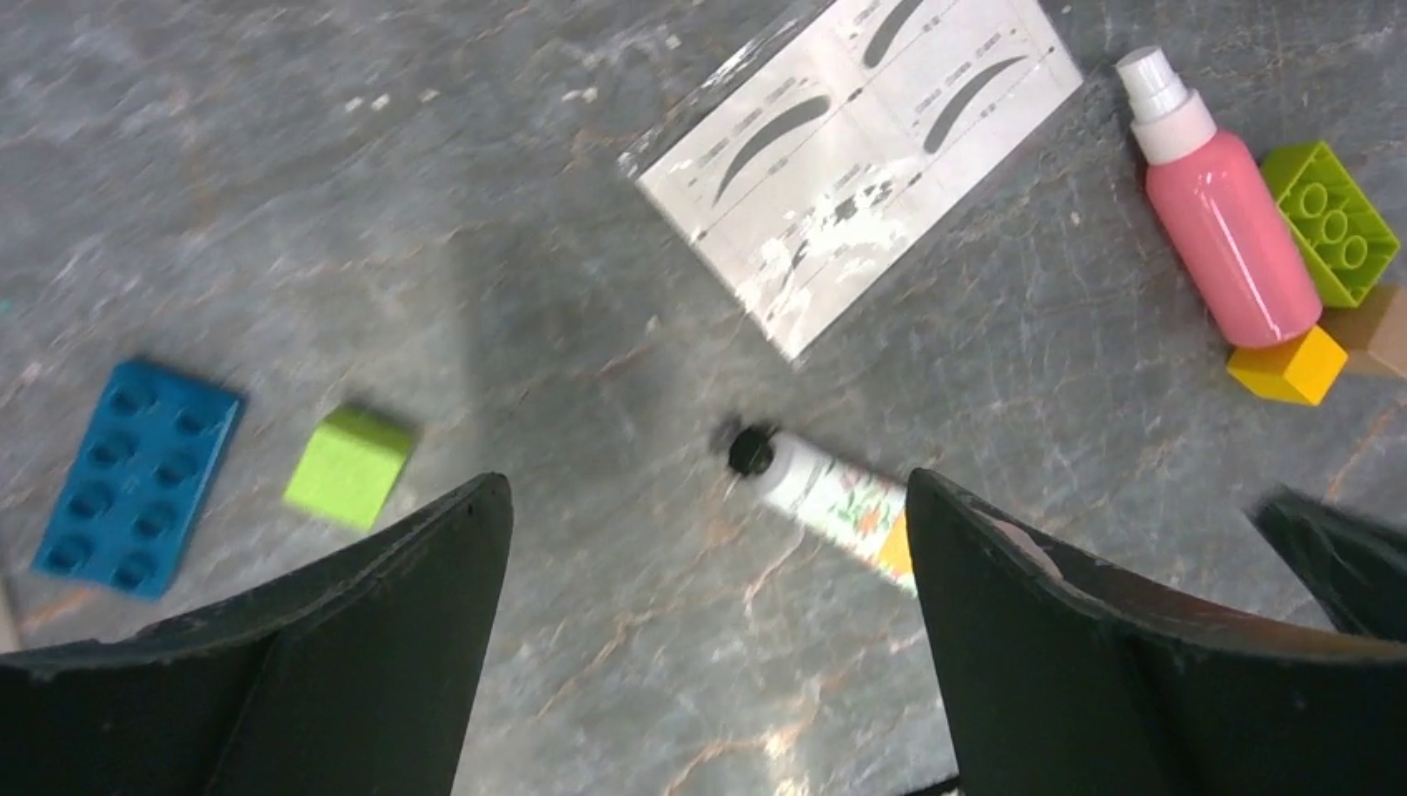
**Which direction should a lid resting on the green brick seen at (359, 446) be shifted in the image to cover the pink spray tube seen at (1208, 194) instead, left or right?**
right

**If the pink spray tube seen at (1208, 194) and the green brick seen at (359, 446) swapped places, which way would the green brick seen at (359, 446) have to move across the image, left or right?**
right

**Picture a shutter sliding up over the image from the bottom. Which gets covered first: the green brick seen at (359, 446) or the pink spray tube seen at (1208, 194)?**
the green brick

